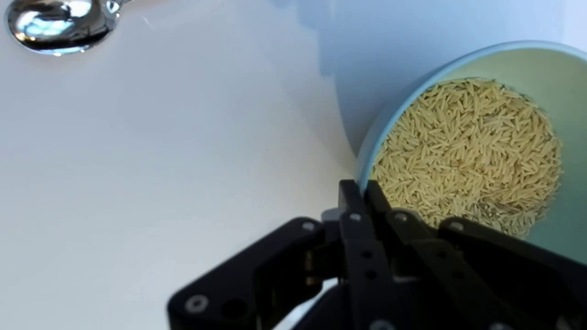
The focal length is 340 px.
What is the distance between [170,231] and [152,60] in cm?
11.7

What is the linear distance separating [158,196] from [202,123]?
60 mm

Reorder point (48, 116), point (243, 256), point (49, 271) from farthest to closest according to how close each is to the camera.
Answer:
point (49, 271) → point (48, 116) → point (243, 256)

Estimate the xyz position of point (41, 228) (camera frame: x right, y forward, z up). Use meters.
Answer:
(-0.175, 0.230, -0.043)

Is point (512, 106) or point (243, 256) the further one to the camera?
point (512, 106)

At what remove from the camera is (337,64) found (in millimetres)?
219

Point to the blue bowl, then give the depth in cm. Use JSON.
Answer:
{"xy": [509, 62], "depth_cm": 16.9}

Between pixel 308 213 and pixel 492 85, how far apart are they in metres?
0.142

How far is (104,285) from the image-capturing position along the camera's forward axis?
0.809 ft

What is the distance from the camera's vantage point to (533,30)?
226 mm

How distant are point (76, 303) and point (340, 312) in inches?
9.71

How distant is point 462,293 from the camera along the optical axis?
8.1 cm

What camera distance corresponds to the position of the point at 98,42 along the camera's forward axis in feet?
0.634

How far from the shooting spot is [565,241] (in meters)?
0.202

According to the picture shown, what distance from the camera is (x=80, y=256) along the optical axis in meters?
0.239

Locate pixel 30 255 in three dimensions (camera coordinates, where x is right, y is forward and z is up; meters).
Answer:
(-0.186, 0.235, -0.063)

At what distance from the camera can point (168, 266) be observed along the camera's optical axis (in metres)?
0.248

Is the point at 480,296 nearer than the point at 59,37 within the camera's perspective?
Yes
